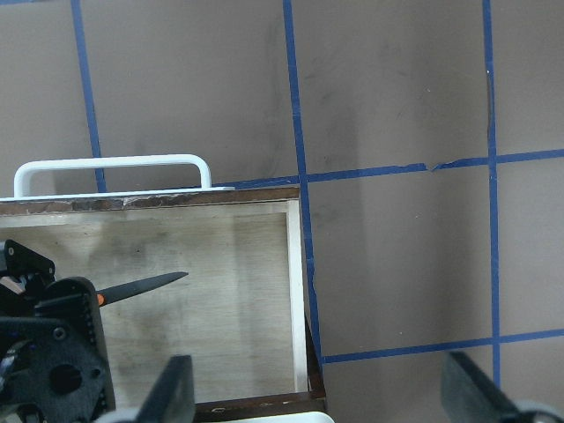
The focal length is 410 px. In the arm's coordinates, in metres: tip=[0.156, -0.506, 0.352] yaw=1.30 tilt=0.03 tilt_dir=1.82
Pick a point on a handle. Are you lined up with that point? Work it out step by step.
Handle: pixel (22, 178)
Where the gripper would land: (291, 260)
Gap right in the image ≈ -0.229 m
Gap up in the image ≈ 0.076 m
Image right, in the arm's axes = (cos(yaw), sin(yaw)) = (cos(1.30), sin(1.30)) = (0.267, 0.964)
Image up, in the arm's axes = (-sin(yaw), cos(yaw)) = (-0.964, 0.267)
Move = gap right × image right + gap up × image up = -0.229 × (0.267, 0.964) + 0.076 × (-0.964, 0.267) = (-0.134, -0.200) m
New position = tip + move = (0.156, -0.506) + (-0.134, -0.200) = (0.022, -0.706) m
Distance to move = √((-0.134)² + (-0.200)²) = 0.241 m
Lined up (within 0.02 m)? 0.241 ≥ 0.02, so no
